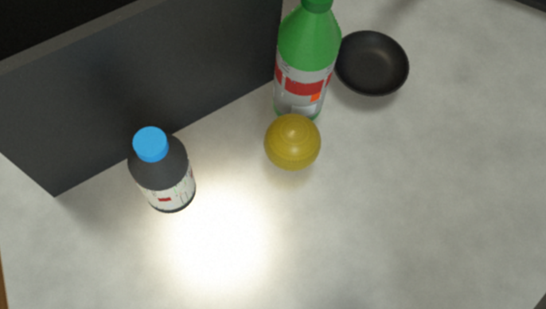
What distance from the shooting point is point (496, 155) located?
60.0cm

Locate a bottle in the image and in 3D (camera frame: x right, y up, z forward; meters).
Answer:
[306,52], at (0.033, 0.099, 0.468)

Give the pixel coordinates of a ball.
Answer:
[292,142]

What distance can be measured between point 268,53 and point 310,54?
0.343ft

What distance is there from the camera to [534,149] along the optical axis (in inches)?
23.88

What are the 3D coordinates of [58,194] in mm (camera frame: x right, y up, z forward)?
(-242, -45, 552)

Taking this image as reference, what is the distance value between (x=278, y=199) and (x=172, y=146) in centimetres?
15.6

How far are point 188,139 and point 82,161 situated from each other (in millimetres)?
123

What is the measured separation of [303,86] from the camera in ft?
1.702

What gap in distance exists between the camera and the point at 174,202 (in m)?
0.521

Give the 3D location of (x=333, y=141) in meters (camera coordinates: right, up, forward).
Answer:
(0.076, 0.016, 0.597)

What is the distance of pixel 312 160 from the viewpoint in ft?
1.781

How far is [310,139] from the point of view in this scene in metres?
0.529

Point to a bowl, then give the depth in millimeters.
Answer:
(371, 64), 640 millimeters

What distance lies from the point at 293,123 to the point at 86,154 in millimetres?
223

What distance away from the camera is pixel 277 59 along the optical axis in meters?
0.516

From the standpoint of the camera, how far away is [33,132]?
43.7cm
